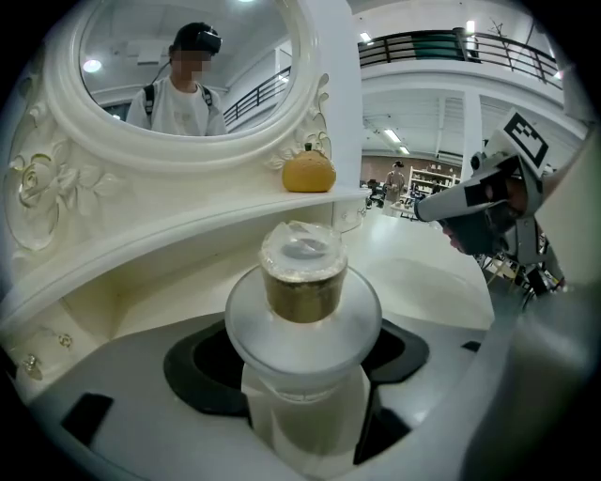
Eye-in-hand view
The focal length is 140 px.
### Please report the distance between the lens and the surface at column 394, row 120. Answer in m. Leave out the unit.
2.62

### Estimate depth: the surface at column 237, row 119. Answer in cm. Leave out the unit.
339

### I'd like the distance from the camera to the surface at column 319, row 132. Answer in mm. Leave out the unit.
320

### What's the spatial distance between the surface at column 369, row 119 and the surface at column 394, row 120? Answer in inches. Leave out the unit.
27

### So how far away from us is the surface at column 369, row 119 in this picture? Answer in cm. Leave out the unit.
290

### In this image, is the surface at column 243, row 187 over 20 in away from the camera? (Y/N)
N.

